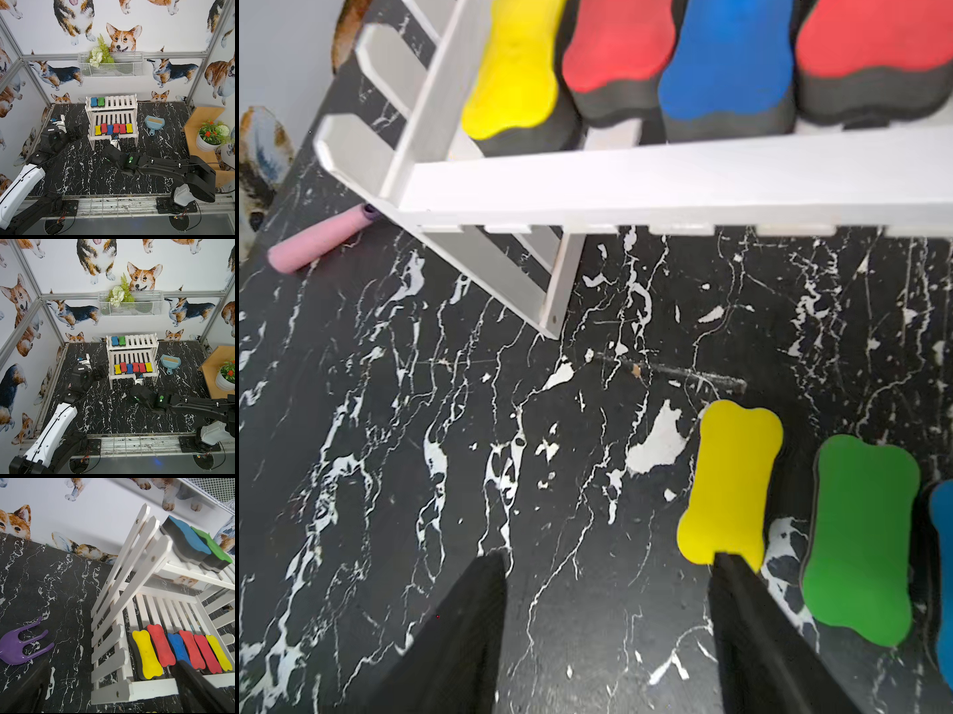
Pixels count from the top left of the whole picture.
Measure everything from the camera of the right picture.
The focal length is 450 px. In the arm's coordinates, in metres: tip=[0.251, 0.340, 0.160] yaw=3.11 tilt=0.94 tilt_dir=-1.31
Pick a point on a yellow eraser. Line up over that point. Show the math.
Yellow eraser: pixel (732, 479)
Going straight down, the gripper lands at: (712, 555)
Error right in the image ~ 0.012 m
Error up in the image ~ 0.030 m
Image right, in the arm's axes = (cos(yaw), sin(yaw)) = (cos(3.11), sin(3.11)) = (-1.000, 0.032)
Image up, in the arm's axes = (-sin(yaw), cos(yaw)) = (-0.032, -1.000)
Move = error right * image right + error up * image up = 0.012 * (-1.000, 0.032) + 0.030 * (-0.032, -1.000) = (-0.013, -0.030) m
Target = tip + move = (0.251, 0.340) + (-0.013, -0.030) = (0.238, 0.310) m
Distance to move = sqrt((-0.013)**2 + (-0.030)**2) = 0.033 m
Lined up before moving (within 0.02 m)? 0.033 >= 0.02, so no
